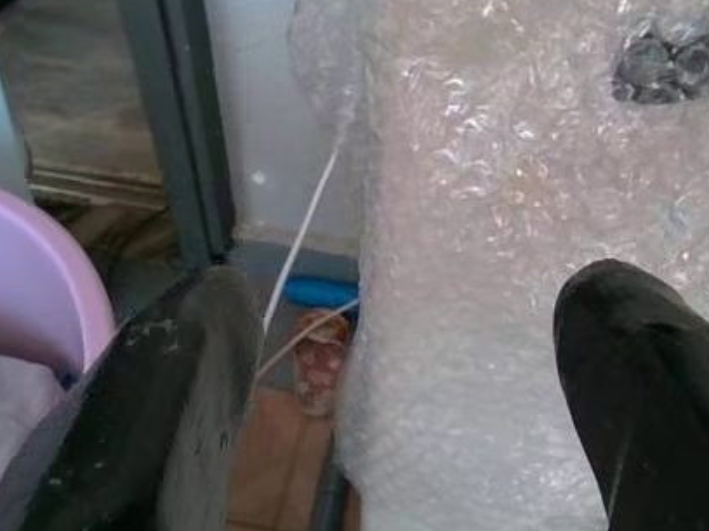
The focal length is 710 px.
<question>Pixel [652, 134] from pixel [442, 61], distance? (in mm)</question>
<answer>Around 59 millimeters.</answer>
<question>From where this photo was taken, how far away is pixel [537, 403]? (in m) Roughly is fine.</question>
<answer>Around 0.26 meters.</answer>
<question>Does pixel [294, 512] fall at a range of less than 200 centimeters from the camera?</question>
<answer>Yes.</answer>
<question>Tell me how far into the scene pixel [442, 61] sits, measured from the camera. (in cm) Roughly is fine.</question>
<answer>Around 19 centimeters.</answer>
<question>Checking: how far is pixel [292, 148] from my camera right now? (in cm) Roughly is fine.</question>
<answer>Around 93 centimeters.</answer>
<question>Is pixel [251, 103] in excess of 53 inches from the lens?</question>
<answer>No.</answer>
